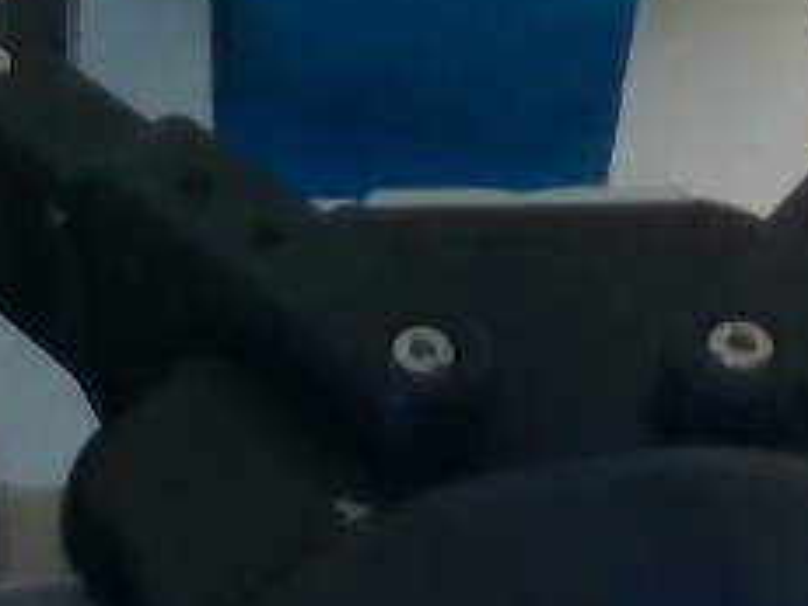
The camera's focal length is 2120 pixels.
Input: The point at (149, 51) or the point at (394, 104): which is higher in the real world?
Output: the point at (394, 104)
